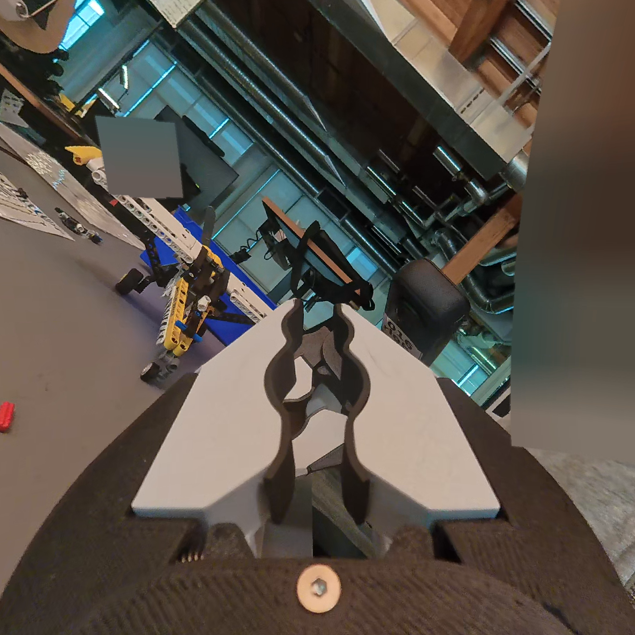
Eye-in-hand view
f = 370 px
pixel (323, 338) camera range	260mm.
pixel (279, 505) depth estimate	72mm.
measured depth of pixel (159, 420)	81mm.
